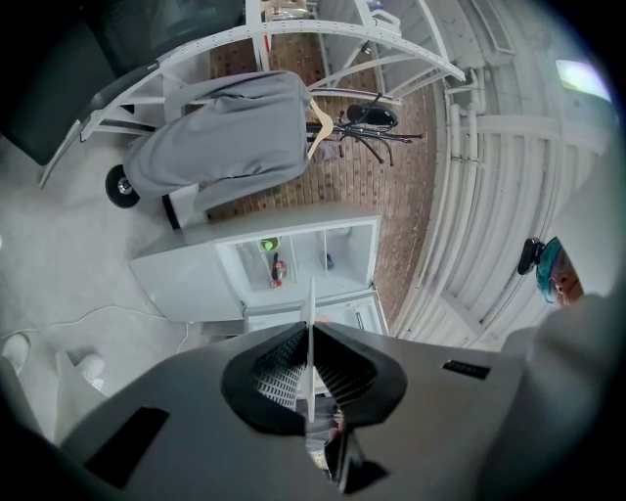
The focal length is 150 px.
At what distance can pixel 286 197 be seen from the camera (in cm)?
109.4

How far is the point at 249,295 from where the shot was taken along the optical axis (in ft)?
2.886

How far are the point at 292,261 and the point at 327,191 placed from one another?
0.633 m

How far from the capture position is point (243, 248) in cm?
79.4

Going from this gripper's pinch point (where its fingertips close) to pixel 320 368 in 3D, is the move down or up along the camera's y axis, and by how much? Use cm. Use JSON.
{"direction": "down", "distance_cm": 3.6}

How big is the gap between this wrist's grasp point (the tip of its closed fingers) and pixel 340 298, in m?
0.765

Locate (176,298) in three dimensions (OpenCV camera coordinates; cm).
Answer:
(-76.7, 27.6, 66.1)

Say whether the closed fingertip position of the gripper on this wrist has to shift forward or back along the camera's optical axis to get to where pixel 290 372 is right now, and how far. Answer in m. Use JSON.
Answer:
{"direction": "back", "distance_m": 0.026}

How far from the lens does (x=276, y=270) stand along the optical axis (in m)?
0.931

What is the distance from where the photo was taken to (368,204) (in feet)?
3.953

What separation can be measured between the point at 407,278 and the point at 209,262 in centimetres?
209.9

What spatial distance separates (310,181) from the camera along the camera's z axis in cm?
106.7

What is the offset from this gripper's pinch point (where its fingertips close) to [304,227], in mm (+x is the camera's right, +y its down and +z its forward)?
(-30, -160, 546)

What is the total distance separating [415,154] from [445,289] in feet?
5.173

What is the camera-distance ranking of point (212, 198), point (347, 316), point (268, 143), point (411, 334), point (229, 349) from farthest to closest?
point (411, 334), point (347, 316), point (212, 198), point (268, 143), point (229, 349)

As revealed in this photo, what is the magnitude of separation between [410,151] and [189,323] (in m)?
2.440

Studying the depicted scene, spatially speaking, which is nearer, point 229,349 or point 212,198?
point 229,349

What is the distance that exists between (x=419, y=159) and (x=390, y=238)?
2.685 feet

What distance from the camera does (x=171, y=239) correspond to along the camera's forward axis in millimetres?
716

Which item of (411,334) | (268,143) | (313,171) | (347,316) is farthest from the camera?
(411,334)

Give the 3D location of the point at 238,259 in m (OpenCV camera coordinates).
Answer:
(-0.405, 0.049, 0.792)

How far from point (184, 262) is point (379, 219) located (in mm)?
970

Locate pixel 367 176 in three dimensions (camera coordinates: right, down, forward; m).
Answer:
(0.476, -0.616, 1.097)

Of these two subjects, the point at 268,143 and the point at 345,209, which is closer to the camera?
the point at 268,143

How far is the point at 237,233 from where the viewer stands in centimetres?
65.3

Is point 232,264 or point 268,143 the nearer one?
point 268,143

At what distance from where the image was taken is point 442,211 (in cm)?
114.5
